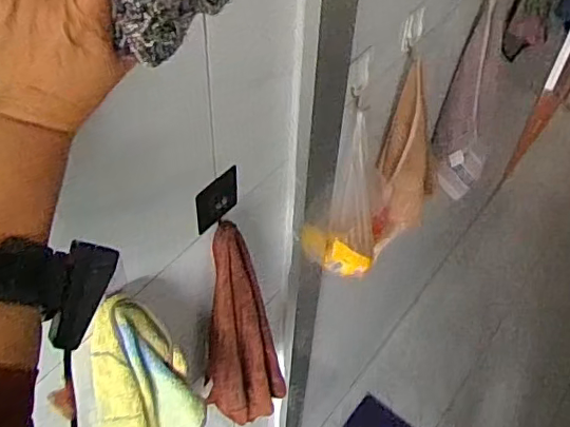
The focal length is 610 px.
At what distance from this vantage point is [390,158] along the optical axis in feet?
3.48

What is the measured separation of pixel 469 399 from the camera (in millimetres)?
2157

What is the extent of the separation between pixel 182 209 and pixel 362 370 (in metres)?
1.64

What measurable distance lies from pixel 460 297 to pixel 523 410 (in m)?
0.57

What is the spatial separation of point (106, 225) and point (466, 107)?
91.4 centimetres

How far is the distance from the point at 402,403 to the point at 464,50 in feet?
4.94

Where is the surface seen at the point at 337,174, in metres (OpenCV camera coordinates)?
(0.078, -0.059, 0.920)

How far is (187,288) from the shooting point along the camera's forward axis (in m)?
0.73

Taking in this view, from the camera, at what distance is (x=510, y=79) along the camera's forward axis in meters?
2.21

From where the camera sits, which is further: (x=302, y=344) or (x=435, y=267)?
(x=435, y=267)

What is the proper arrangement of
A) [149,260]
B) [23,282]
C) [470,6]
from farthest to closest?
[470,6]
[149,260]
[23,282]

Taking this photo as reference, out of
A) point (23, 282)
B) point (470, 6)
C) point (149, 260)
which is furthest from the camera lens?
point (470, 6)

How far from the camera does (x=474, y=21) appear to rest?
45.57 inches

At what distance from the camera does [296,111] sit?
0.73 m

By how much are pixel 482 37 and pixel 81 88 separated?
0.99 meters

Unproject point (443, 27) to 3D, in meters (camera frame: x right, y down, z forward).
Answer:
(0.298, -0.349, 1.156)

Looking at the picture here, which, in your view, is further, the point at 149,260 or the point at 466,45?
the point at 466,45

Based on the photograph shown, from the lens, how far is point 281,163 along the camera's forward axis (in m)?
0.79

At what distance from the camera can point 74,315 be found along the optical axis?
39.7 centimetres

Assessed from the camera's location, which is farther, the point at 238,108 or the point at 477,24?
the point at 477,24

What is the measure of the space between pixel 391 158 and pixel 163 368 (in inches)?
22.19

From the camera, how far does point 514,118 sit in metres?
2.37

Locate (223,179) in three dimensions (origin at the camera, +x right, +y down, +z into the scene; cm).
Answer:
(-6.9, -3.8, 68.3)
